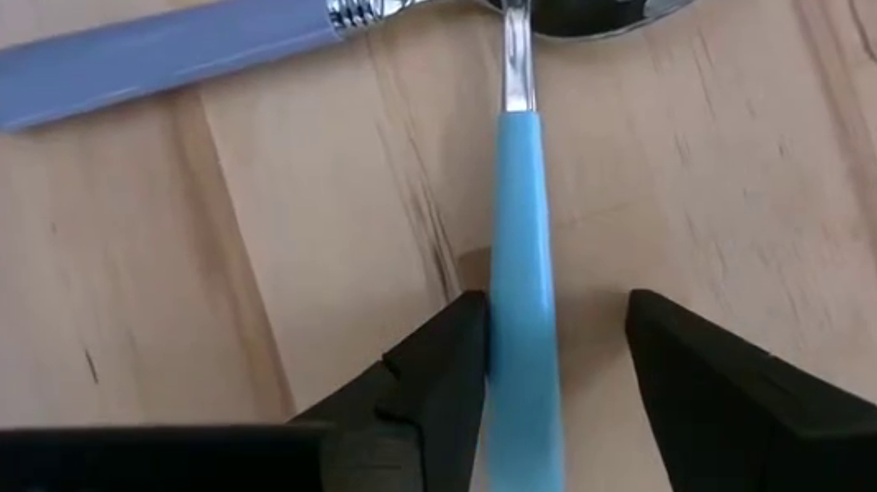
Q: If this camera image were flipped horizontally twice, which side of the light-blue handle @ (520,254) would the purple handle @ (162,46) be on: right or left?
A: Left
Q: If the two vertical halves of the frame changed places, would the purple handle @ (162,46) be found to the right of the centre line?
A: Yes
